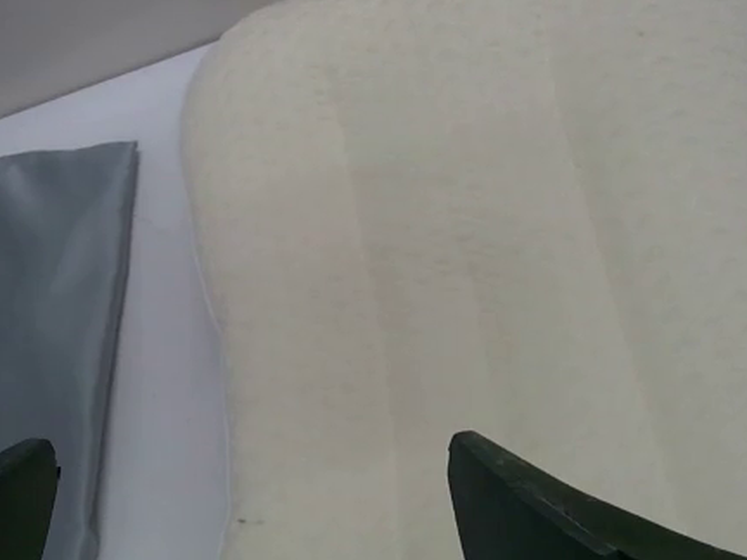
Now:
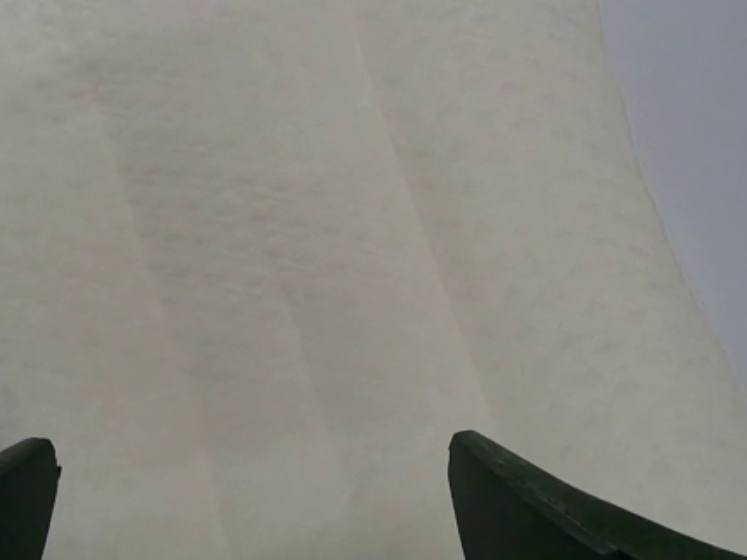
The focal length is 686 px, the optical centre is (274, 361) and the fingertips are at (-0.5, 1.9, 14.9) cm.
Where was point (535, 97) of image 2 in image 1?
[704, 123]
